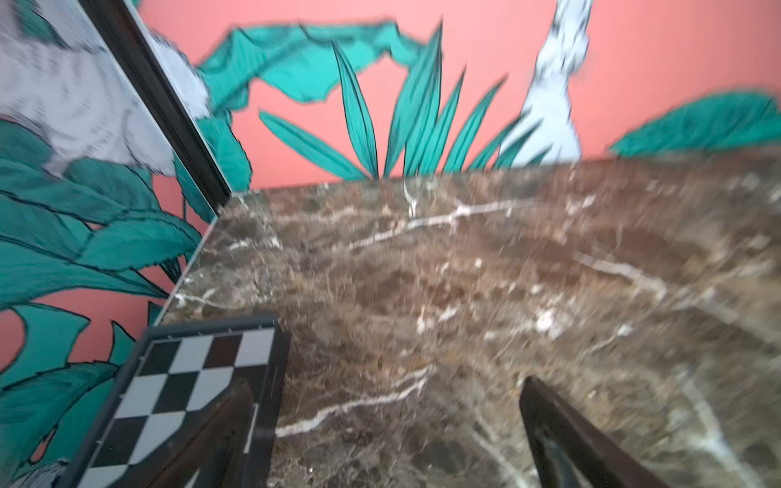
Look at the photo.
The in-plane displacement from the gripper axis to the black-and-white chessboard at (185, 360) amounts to 16.4 cm to the left and 10.0 cm down.
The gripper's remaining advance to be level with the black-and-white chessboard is 9.7 cm.
